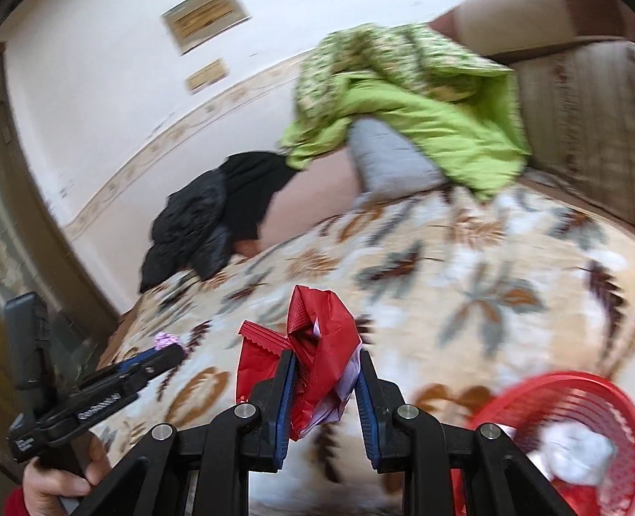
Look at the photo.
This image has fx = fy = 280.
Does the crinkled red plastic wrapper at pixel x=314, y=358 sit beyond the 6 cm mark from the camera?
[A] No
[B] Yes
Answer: [B]
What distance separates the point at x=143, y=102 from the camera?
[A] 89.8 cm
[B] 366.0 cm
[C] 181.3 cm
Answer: [A]
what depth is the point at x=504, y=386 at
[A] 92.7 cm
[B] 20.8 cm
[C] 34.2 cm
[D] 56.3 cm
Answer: [B]
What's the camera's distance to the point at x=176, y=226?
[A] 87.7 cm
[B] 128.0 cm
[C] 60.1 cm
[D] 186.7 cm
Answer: [A]
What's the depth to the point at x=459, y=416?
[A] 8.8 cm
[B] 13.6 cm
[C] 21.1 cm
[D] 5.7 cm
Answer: [C]
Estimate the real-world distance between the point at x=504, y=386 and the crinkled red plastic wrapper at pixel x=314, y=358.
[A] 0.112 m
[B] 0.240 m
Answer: [B]
